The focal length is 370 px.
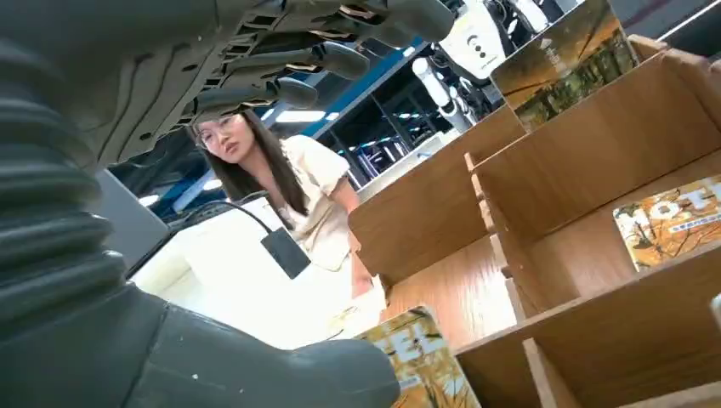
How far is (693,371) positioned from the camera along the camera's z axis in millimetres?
105

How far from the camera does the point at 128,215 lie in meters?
0.520

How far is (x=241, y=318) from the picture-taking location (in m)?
0.493

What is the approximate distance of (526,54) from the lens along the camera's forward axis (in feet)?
0.564

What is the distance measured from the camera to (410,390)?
13.4cm

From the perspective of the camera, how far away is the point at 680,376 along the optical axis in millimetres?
107
